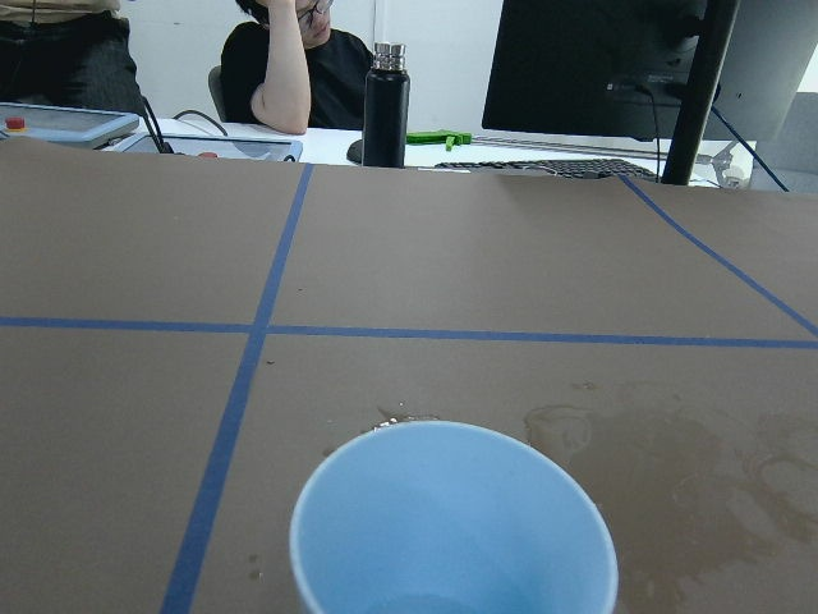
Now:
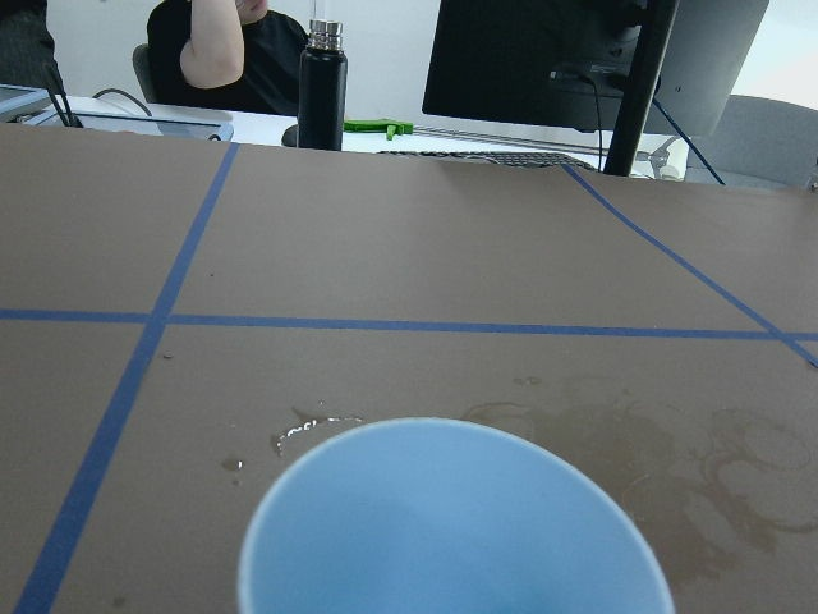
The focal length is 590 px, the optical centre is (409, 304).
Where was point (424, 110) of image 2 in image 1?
[484, 126]
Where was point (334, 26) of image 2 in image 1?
[397, 47]
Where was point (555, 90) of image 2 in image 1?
[612, 101]
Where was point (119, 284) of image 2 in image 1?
[223, 299]
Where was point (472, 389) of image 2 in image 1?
[533, 393]
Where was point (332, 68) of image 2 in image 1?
[396, 88]
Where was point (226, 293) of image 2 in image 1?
[314, 306]
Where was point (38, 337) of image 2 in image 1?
[164, 345]
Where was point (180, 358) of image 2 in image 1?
[281, 364]
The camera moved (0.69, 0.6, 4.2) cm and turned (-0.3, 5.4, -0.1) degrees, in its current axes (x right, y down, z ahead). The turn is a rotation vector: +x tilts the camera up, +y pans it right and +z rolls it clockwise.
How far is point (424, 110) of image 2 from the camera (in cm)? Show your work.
In image 1: (484, 126)
Lens distortion: small
With the camera's turn undone = (484, 126) rotated by (0.3, -5.4, 0.1) degrees = (428, 124)
Parallax in y = 124 − 110 = 14 px
Pixels from centre = 124 − 304 = -180 px
Depth = (focal length × move down − pixels from centre × move ahead) / parallax = (590 × 0.6 − (-180) × 4.2) / 14 = (354 − (-756)) / 14 = 1110 / 14 = 79.3 cm
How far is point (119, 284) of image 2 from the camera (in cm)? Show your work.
In image 1: (223, 299)
Lens distortion: small
With the camera's turn undone = (223, 299) rotated by (0.3, -5.4, 0.1) degrees = (160, 295)
Parallax in x = 160 − 119 = 41 px
Pixels from centre = 160 − 409 = -249 px
Depth = (focal length × move right − pixels from centre × move ahead) / parallax = (590 × 0.69 − (-249) × 4.2) / 41 = (407.1 − (-1045.8)) / 41 = 1452.9 / 41 = 35.4 cm
